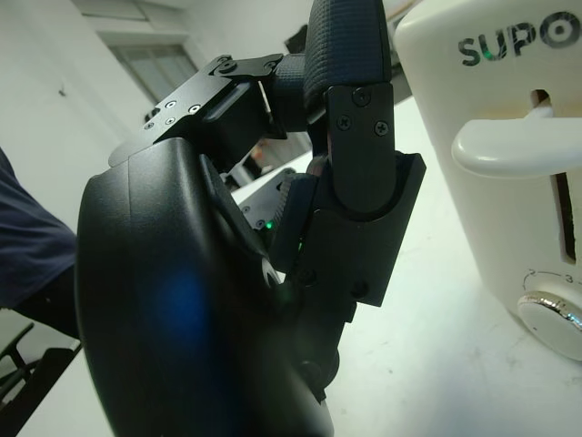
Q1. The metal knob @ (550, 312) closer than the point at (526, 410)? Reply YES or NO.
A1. YES.

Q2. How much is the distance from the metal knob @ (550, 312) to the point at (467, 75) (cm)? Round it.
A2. 8 centimeters.

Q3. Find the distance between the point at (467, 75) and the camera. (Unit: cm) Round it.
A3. 7 centimeters.

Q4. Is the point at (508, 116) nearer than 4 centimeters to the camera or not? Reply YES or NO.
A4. NO.

